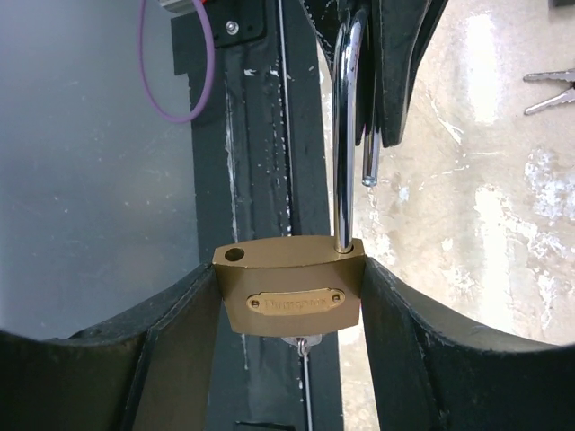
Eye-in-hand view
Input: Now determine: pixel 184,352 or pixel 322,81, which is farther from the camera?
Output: pixel 322,81
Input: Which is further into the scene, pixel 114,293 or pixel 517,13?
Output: Pixel 114,293 lies farther out.
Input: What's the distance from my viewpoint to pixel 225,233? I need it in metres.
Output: Close to 0.386 m.
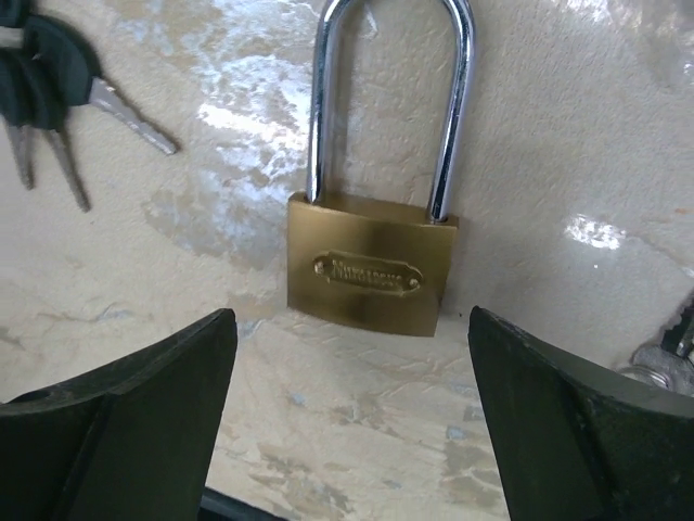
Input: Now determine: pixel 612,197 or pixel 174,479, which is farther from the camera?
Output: pixel 612,197
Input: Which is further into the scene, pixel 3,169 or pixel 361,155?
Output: Pixel 3,169 lies farther out.
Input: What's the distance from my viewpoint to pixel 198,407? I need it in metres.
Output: Close to 0.114 m.
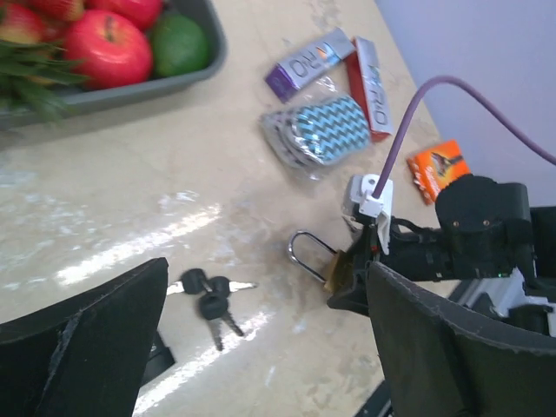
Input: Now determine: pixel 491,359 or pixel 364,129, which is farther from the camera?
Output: pixel 364,129
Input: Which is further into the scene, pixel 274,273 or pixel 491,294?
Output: Pixel 491,294 lies farther out.
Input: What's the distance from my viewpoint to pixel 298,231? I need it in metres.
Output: Close to 0.461 m.
